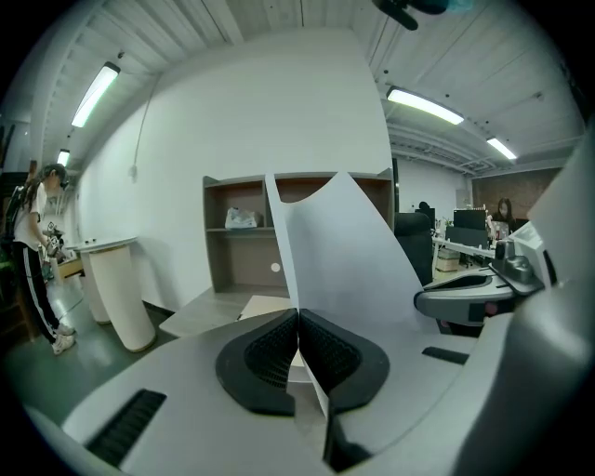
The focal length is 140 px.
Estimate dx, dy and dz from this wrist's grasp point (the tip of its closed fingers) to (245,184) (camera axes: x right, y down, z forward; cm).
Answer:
(-24.0, -30.9, 49.0)

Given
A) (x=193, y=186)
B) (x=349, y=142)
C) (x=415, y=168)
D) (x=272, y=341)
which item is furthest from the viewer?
(x=415, y=168)

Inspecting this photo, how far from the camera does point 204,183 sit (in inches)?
22.79

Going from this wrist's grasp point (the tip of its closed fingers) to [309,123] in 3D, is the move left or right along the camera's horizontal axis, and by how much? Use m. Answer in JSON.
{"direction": "right", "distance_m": 0.061}

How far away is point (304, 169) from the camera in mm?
673

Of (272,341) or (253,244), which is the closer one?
(272,341)

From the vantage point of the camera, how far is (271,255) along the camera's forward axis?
748 mm

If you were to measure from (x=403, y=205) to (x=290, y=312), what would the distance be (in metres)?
3.840

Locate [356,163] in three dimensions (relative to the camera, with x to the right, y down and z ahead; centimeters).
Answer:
(31.3, -40.1, 64.4)

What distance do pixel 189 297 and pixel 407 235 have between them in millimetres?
1658

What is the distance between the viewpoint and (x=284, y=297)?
0.654 meters

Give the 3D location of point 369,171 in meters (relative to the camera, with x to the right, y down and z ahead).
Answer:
(0.384, -0.360, 0.645)

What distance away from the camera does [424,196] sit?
106.87 inches

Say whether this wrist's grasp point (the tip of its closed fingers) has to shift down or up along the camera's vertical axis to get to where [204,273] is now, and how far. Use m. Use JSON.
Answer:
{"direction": "down", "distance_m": 0.166}

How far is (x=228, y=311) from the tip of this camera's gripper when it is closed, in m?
0.560

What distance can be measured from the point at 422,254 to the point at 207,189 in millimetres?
1466

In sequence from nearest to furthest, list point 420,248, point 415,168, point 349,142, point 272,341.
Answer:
point 272,341 → point 349,142 → point 420,248 → point 415,168

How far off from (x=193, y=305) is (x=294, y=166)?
0.838 metres

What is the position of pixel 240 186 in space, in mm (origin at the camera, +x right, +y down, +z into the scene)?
(-269, -258, 624)

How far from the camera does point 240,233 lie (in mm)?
733

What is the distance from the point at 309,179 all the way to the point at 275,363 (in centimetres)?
62.0

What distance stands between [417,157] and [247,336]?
433.6cm

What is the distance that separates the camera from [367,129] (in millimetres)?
607

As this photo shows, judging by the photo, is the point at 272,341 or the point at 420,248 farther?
the point at 420,248

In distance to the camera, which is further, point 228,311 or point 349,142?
point 349,142

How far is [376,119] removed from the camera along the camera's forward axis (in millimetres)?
590

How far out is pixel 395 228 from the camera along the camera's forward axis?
0.847 m
